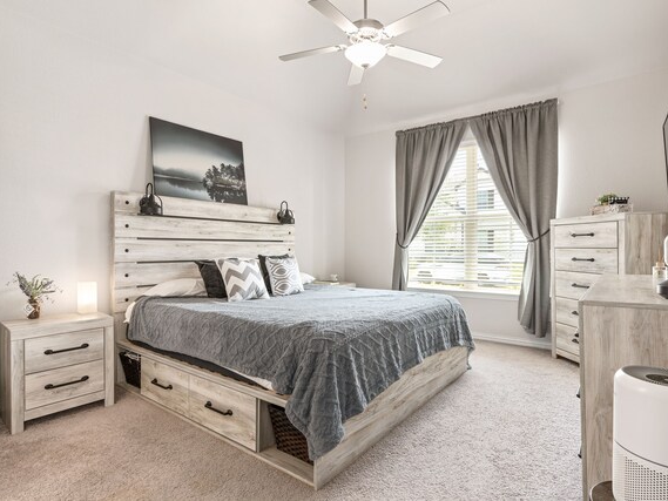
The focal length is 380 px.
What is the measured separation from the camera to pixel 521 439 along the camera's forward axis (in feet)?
7.25

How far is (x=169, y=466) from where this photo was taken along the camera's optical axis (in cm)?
192

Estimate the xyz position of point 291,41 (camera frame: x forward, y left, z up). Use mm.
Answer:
(3803, 421, 2081)

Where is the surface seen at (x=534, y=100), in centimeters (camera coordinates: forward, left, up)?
(415, -217, 163)

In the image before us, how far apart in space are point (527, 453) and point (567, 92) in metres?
3.62

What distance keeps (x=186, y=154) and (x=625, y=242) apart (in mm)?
3879

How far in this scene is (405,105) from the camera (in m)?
4.76

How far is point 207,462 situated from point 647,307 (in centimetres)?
202

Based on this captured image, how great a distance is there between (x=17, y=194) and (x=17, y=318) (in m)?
0.85

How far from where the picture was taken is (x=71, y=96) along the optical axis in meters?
2.88

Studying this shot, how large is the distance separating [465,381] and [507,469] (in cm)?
124

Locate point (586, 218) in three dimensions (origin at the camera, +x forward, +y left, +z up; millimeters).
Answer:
(3417, -2250, 282)

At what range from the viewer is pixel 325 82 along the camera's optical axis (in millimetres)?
4531

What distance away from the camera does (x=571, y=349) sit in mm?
3538

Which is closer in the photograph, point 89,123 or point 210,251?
point 89,123

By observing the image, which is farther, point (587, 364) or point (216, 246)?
point (216, 246)

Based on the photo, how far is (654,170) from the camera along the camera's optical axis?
3563mm

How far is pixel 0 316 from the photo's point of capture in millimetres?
2542

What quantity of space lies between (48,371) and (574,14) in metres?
4.92

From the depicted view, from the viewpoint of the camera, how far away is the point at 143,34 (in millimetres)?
3131

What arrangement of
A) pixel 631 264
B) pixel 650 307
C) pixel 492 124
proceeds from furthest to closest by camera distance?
pixel 492 124
pixel 631 264
pixel 650 307

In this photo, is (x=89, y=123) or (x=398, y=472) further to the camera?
(x=89, y=123)

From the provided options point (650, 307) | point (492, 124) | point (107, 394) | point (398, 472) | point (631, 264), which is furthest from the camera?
point (492, 124)
